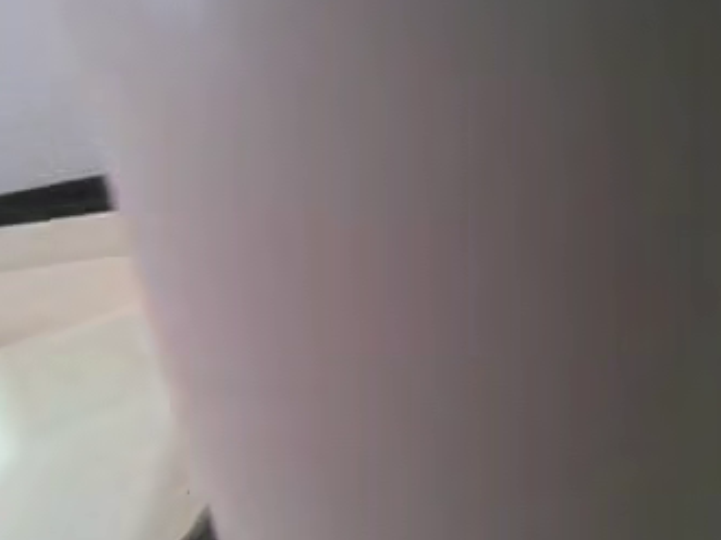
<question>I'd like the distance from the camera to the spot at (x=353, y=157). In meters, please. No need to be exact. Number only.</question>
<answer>0.05</answer>
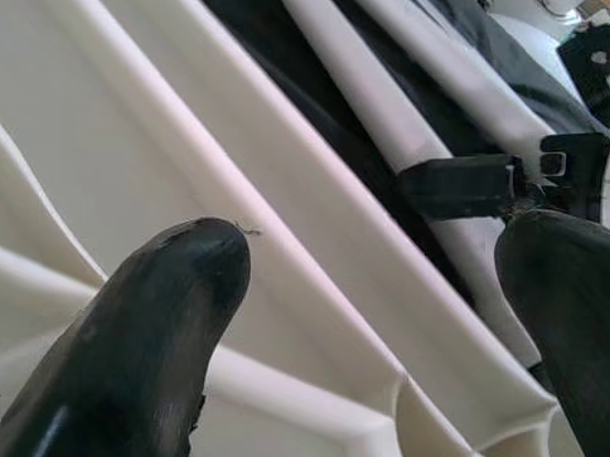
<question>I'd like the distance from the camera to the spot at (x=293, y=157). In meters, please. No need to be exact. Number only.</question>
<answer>0.25</answer>
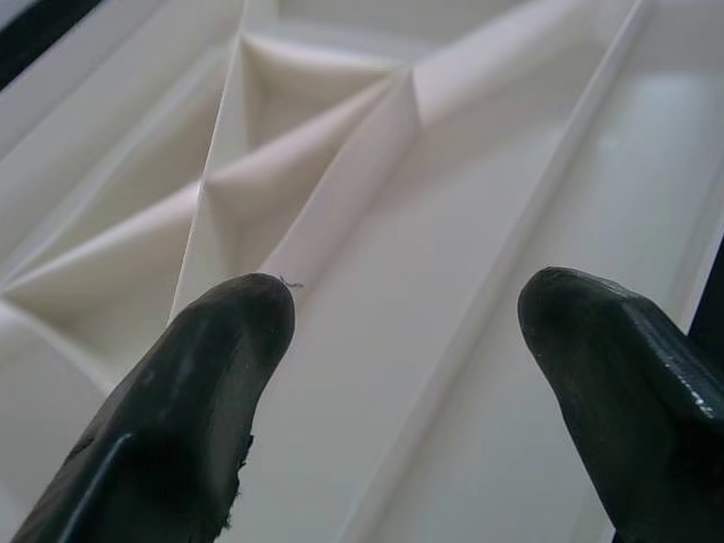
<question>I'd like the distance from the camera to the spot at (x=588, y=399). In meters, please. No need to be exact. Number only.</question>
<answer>0.08</answer>
